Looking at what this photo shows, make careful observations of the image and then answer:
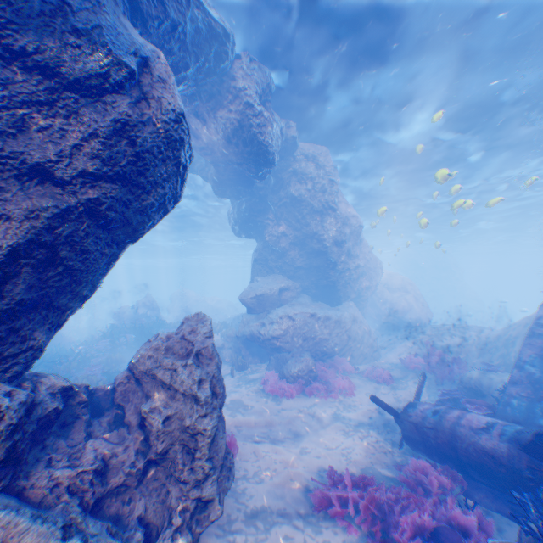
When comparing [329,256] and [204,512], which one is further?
[329,256]

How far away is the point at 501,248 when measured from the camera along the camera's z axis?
161ft

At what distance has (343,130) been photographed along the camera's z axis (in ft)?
47.0

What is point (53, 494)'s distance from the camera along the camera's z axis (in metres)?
3.83

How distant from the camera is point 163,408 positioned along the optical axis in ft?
16.7

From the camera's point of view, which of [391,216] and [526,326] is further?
[391,216]

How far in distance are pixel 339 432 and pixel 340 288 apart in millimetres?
9372

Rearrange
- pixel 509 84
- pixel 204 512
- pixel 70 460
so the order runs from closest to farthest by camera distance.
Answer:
pixel 70 460 < pixel 204 512 < pixel 509 84

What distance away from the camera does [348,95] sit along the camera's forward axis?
1188cm

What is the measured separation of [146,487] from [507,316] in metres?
73.5

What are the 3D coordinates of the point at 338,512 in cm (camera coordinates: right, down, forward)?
(146, 519, 586)

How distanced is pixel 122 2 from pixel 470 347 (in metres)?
18.3

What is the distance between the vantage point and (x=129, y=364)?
5.73m

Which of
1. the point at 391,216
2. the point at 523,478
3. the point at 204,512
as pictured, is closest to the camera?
the point at 204,512

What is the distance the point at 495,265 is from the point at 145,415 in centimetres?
9444

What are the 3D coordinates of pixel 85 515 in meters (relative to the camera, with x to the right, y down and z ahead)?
(-2.59, 3.40, 3.78)

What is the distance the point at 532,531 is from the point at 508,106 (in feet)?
53.0

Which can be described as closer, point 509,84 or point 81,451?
point 81,451

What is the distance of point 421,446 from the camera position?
7.62 m

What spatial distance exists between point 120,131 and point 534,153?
23060mm

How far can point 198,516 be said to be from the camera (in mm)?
4801

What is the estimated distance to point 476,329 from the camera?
17359mm

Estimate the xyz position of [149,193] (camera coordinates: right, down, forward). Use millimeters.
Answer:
(-2377, -1532, 5301)
